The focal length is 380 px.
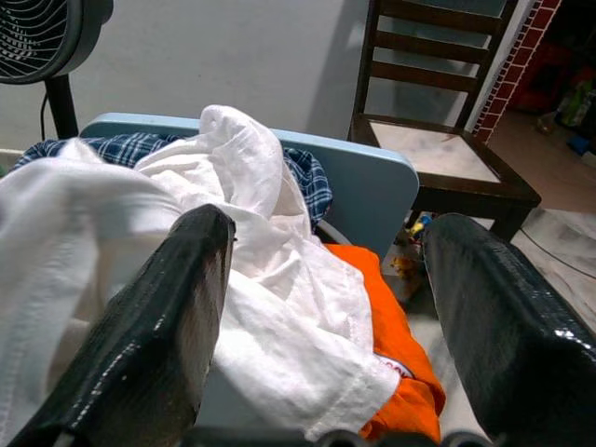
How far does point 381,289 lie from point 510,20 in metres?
0.977

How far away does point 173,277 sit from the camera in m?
0.066

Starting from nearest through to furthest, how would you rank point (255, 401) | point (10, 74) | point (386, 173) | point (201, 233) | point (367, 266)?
point (201, 233)
point (255, 401)
point (367, 266)
point (386, 173)
point (10, 74)

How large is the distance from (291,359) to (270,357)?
1.0 cm

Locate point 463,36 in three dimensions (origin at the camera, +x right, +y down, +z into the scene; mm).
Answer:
(447, -484, 1010)

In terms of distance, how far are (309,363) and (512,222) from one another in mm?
798

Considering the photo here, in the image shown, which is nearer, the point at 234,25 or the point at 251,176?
the point at 251,176

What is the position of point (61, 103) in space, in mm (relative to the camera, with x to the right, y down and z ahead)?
(-429, -198, 664)

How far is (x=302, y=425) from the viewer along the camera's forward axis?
0.547ft

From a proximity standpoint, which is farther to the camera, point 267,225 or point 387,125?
point 387,125

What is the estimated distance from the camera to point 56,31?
19.82 inches

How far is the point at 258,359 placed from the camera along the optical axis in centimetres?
17.3

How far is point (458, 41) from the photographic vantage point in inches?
40.19

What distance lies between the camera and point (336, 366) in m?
0.176

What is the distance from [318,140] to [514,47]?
910 millimetres

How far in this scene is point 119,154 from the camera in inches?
13.38

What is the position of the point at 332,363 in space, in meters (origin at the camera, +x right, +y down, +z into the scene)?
(0.016, 0.072, 0.176)

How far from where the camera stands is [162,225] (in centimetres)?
13.9

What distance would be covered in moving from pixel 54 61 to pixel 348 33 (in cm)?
73.8

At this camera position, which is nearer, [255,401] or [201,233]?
[201,233]

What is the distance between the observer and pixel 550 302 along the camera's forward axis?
0.200 ft

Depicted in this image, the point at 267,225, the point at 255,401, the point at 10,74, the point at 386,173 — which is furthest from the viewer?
the point at 10,74

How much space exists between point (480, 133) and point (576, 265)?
562 millimetres
